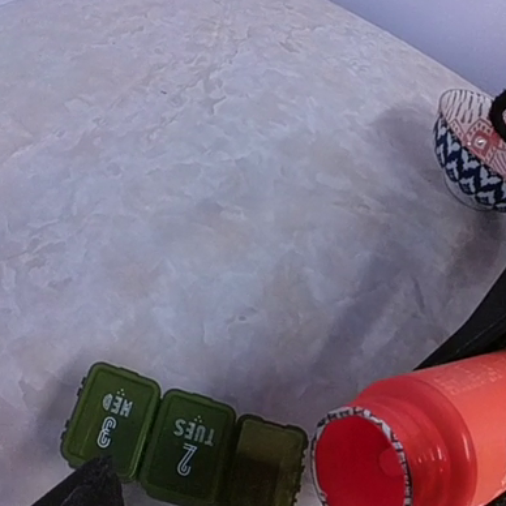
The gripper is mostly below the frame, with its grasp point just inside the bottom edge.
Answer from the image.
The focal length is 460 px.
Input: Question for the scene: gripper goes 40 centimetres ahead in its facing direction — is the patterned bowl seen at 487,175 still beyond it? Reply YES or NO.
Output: NO
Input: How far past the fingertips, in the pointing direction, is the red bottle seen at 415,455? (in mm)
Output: 10 millimetres from the fingertips.
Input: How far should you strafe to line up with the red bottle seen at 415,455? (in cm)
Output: That's 2.5 centimetres to the right.
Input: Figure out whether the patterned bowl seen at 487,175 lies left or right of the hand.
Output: right
